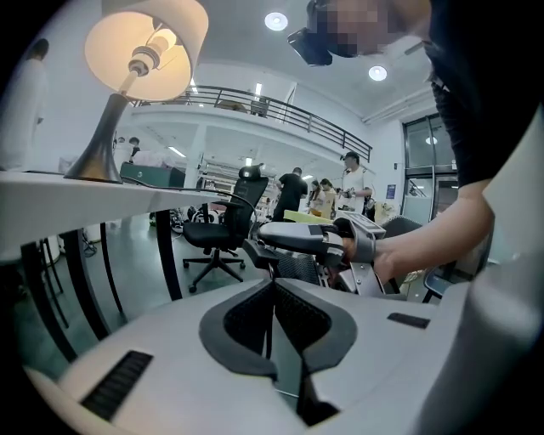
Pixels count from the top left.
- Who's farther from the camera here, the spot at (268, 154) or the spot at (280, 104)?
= spot at (268, 154)
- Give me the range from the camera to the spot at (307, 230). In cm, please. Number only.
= 15
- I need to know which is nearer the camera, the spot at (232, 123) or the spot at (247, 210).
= spot at (247, 210)
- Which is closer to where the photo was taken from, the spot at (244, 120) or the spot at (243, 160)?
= spot at (244, 120)
